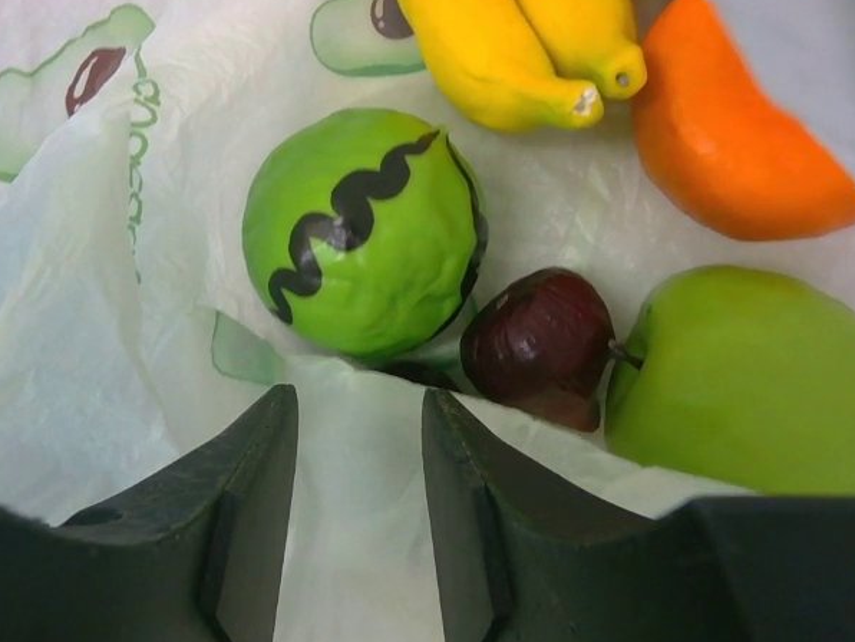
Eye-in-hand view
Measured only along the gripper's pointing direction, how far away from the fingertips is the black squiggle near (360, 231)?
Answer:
Around 4.7 cm to go.
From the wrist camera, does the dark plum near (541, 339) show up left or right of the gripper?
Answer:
Right, no doubt.
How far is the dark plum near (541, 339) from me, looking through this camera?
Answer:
About 19.6 cm.
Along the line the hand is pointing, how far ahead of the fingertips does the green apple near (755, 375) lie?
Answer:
1.1 cm forward.
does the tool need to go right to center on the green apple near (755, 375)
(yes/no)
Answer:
yes
